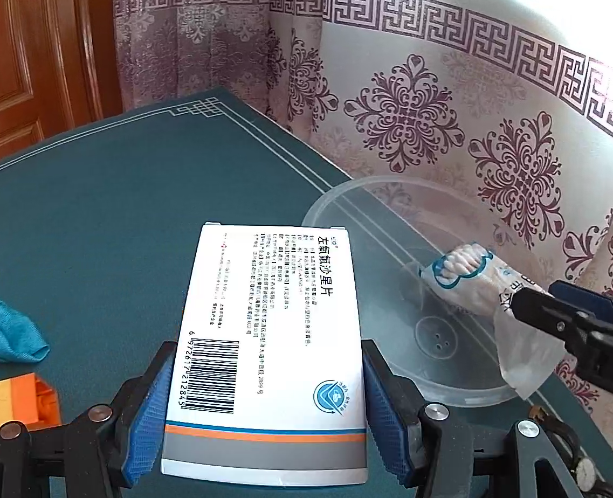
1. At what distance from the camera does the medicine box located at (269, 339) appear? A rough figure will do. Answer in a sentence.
It's about 4 inches away.
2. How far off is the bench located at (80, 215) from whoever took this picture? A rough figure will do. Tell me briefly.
Around 11 inches.
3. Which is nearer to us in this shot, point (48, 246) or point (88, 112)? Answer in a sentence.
Point (48, 246) is nearer.
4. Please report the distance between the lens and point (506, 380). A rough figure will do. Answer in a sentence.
I'd say 6 inches.
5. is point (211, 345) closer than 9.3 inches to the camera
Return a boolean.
true
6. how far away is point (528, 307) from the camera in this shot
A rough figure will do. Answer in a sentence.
The depth is 6 inches.
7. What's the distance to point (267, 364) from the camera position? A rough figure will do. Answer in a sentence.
It's about 4 inches away.
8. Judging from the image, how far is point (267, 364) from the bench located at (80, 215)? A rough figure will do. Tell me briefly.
About 11 inches.
